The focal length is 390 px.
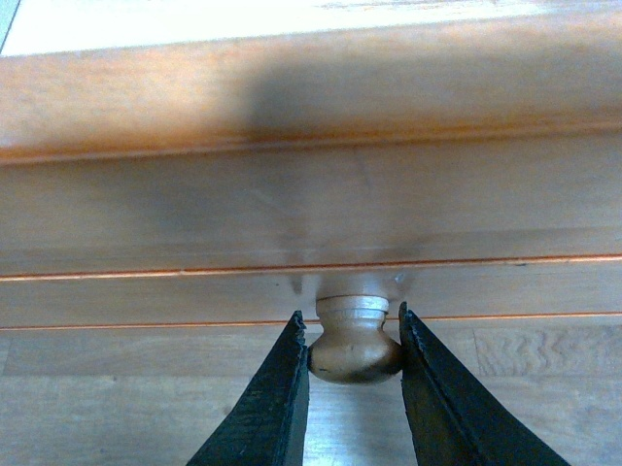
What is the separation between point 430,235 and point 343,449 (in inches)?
14.77

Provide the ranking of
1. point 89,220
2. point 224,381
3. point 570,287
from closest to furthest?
point 89,220, point 570,287, point 224,381

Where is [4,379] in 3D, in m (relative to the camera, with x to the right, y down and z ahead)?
(-0.342, 0.158, 0.426)

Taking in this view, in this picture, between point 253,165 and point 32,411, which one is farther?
point 32,411

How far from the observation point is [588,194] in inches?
2.27

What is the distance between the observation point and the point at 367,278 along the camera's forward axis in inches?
3.26

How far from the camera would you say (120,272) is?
0.247ft

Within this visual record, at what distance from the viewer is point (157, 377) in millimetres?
412

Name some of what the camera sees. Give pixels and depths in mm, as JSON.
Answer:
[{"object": "drawer knob", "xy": [352, 345], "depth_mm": 88}]

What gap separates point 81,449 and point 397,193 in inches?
18.66

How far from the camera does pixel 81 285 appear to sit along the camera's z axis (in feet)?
0.27

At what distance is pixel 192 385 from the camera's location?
0.41 meters

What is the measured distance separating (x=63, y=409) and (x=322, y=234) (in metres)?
0.47

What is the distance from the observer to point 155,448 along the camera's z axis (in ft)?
1.27

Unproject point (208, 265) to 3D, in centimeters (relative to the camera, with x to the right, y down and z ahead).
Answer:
(-2.0, 0.5, 7.5)

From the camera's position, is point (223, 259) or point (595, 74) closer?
point (595, 74)

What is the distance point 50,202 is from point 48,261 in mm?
17

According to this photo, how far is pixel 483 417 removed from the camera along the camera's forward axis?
0.07m
